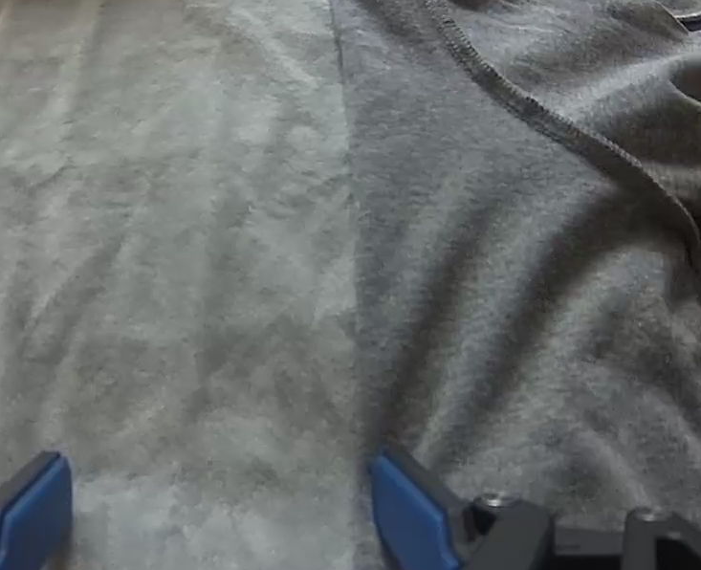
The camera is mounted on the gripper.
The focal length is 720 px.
Point 588,346 and the T-shirt @ 562,294 sit about 0.7 in from each other.
Point 640,448 and point 107,434 sit about 5.1 in from each other.
Point 86,473 and point 405,267 sit about 3.8 in from each other.
Point 15,23 and point 383,295 sit about 7.2 in from each other.
Between the T-shirt @ 562,294 and point 15,23, the one that comes first in depth is the T-shirt @ 562,294.
